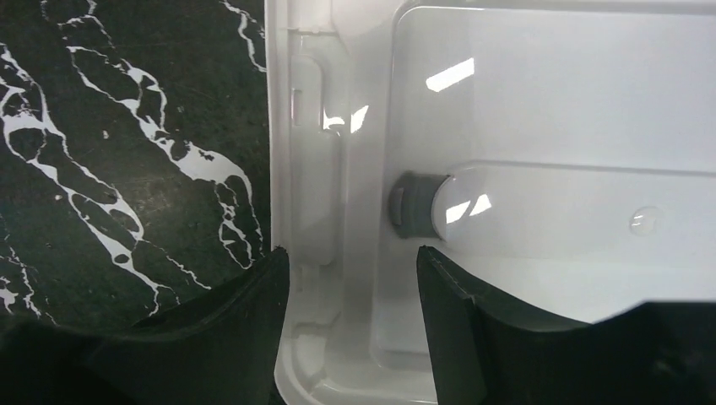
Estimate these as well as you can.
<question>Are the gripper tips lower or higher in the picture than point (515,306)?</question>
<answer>higher</answer>
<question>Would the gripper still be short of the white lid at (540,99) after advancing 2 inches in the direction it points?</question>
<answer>no</answer>
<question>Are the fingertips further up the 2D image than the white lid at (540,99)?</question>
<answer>no</answer>
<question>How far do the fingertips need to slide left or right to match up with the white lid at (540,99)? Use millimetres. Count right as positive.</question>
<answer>75</answer>
